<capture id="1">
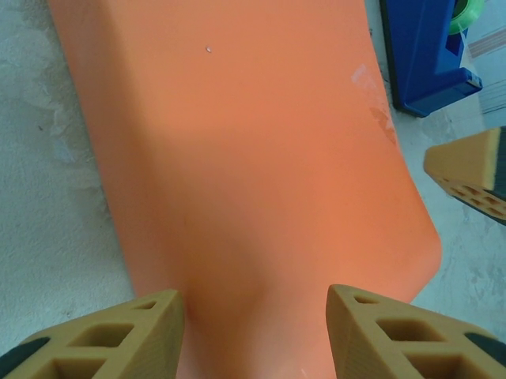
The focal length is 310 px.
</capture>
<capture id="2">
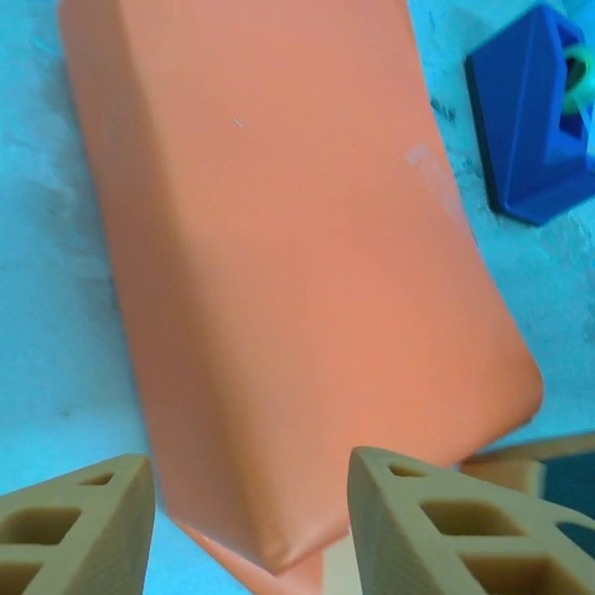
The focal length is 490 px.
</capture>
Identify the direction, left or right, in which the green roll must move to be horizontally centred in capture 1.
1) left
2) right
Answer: 1) left
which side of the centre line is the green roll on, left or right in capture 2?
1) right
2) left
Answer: 1) right
